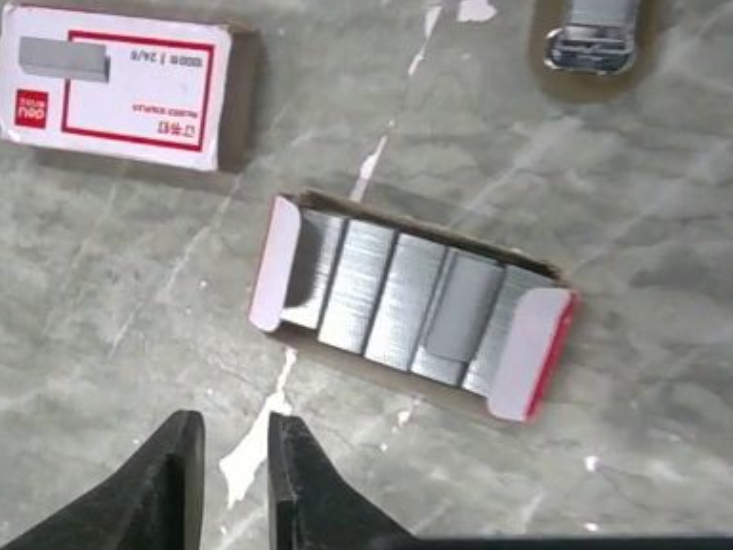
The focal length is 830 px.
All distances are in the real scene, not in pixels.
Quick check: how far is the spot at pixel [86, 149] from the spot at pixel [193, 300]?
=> Just about 2 in.
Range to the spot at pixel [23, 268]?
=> Roughly 10 in from the viewpoint.
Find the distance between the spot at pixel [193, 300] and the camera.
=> 9 in or so.
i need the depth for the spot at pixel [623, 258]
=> Around 8 in.
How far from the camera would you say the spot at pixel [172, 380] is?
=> Looks like 10 in.
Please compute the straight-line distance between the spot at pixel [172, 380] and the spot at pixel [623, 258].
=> Somewhere around 5 in.
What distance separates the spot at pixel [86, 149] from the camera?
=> About 9 in.
